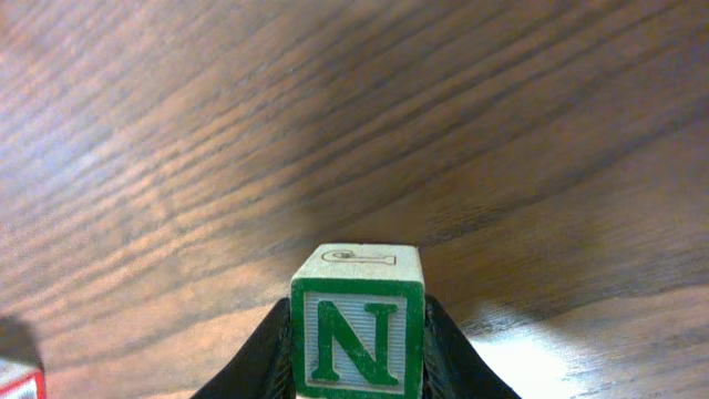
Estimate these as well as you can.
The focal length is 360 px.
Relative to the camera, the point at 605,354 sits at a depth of 9.6 cm.
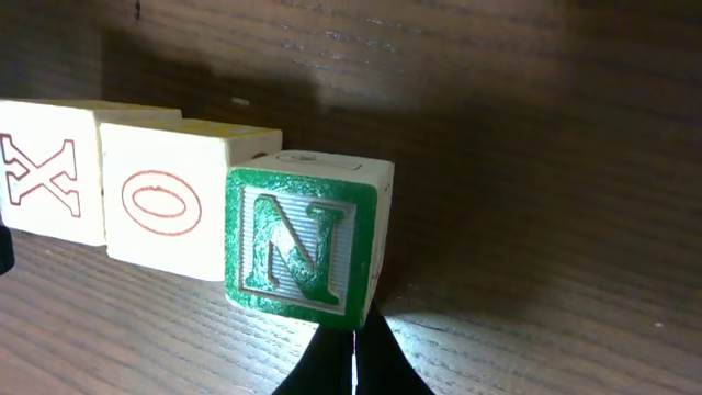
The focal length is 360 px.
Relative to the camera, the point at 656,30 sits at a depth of 7.2 cm.
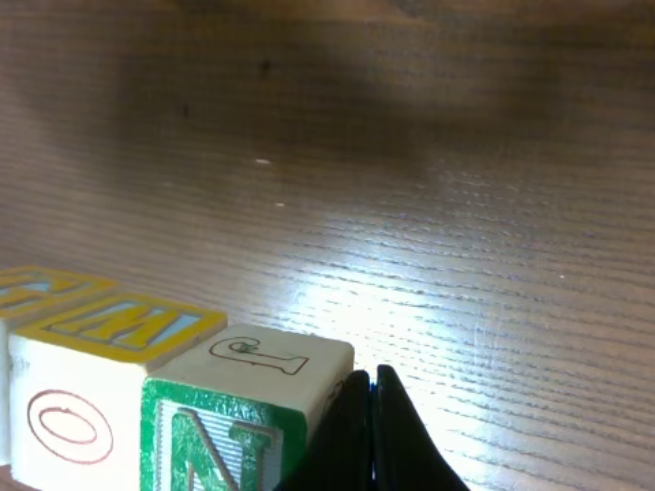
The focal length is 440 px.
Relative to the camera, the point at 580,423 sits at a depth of 15.5 cm.
